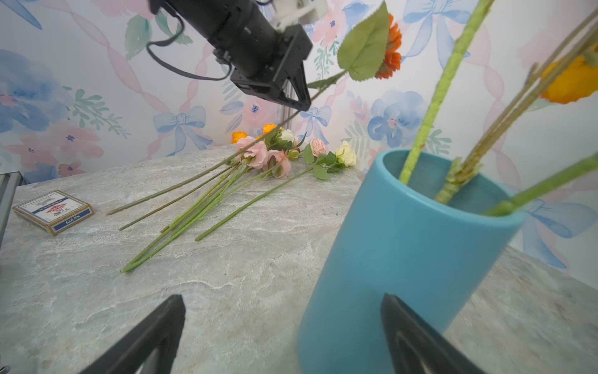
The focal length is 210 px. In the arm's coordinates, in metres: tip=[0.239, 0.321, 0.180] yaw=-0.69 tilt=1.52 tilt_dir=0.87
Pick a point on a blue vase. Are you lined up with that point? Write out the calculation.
Blue vase: pixel (416, 248)
Where the gripper would land if lowered vertically: below the picture
Offset right in the picture ≈ 0.063 m
Offset up in the picture ≈ 0.016 m
Picture right, in the arm's axes = (cos(yaw), sin(yaw)) = (cos(-0.69), sin(-0.69)) = (0.771, -0.637)
Picture up, in the arm's axes = (-sin(yaw), cos(yaw)) = (0.637, 0.771)
Move = offset right × picture right + offset up × picture up = 0.063 × (0.771, -0.637) + 0.016 × (0.637, 0.771) = (0.059, -0.028) m
Goal = tip + move = (0.239, 0.321) + (0.059, -0.028) = (0.298, 0.293) m
Length of the move = √(0.059² + (-0.028)²) = 0.065 m
Lined up (within 0.02 m)? 0.065 ≥ 0.02, so no
